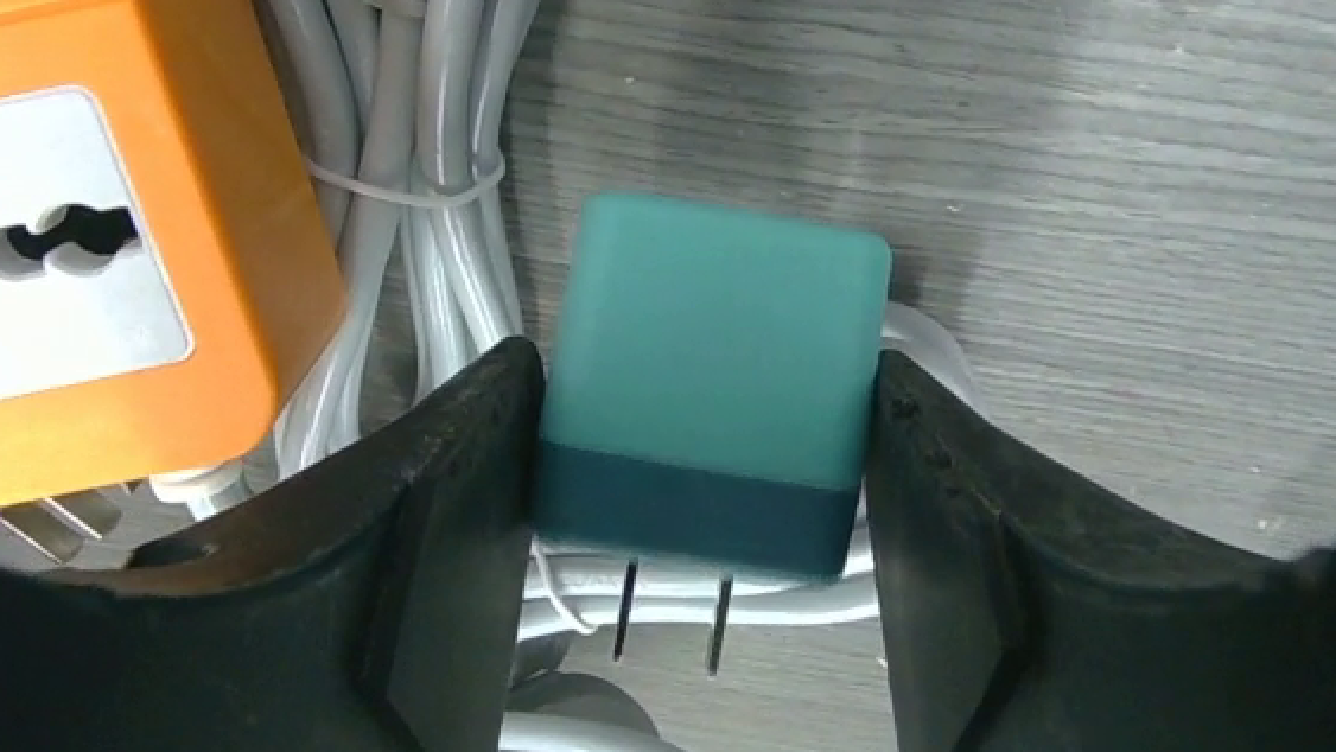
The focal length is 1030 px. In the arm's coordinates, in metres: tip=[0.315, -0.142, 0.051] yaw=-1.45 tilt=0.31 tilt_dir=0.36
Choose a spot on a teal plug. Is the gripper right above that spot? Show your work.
Teal plug: pixel (710, 385)
Spot straight below the gripper: (696, 362)
Error right in the picture: about 0.004 m
Error up in the picture: about 0.014 m (measured parallel to the ground, though from here the point appears below the landing spot)
Picture right, in the arm's axes = (cos(yaw), sin(yaw)) = (cos(-1.45), sin(-1.45)) = (0.121, -0.993)
Picture up, in the arm's axes = (-sin(yaw), cos(yaw)) = (0.993, 0.121)
Move = error right * picture right + error up * picture up = 0.004 * (0.121, -0.993) + 0.014 * (0.993, 0.121) = (0.014, -0.002) m
Target = tip + move = (0.315, -0.142) + (0.014, -0.002) = (0.329, -0.144) m
Length of the move = sqrt(0.014^2 + (-0.002)^2) = 0.014 m
Lined up (within 0.02 m)? 0.014 < 0.02, so yes
